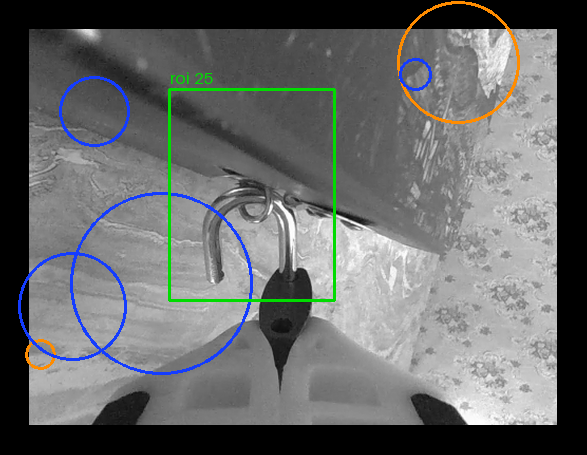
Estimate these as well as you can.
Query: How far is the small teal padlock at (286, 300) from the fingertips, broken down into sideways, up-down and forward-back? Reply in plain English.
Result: Estimate: 2 mm right, 12 mm up and 3 mm forward.
